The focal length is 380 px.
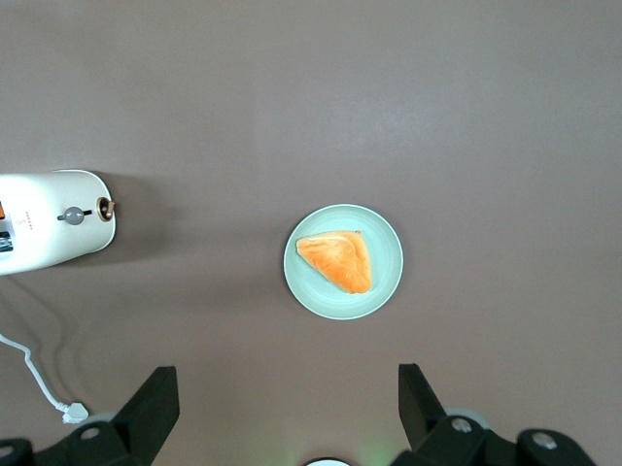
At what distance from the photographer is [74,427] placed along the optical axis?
690 millimetres

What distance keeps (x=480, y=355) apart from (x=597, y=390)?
0.793 ft

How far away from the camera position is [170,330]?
666 mm

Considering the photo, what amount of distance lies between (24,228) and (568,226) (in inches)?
32.67

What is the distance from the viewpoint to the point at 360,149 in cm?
61.9

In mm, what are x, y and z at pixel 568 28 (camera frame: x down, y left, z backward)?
(-330, -405, -595)

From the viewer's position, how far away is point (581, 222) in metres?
0.648

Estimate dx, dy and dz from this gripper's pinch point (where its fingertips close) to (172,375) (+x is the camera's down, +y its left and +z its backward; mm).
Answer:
(6, 50, -1)

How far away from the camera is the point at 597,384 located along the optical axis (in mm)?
702

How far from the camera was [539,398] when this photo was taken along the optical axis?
27.71 inches

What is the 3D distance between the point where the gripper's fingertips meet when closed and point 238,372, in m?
0.579

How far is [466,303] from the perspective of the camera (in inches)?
26.31

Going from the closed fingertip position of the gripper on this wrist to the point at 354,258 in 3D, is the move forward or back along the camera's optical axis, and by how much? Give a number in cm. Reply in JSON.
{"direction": "forward", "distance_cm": 46.1}

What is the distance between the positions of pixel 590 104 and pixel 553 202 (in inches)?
6.65

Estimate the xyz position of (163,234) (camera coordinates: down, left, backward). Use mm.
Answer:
(1, 258, -637)

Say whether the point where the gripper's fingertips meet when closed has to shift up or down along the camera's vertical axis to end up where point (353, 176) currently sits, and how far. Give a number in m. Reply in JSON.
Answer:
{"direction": "up", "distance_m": 0.150}

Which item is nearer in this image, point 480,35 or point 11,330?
point 480,35

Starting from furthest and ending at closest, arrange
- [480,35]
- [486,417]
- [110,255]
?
[486,417]
[110,255]
[480,35]

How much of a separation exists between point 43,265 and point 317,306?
1.329 feet

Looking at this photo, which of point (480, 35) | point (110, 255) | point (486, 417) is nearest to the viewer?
point (480, 35)

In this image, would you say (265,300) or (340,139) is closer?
(340,139)

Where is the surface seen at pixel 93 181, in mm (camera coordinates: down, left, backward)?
(-84, 351, -589)

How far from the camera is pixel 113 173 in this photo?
61.8 cm

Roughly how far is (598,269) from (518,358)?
214mm

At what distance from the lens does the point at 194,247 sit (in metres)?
0.642

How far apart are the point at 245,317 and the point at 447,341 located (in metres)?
0.368

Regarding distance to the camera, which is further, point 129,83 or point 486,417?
point 486,417
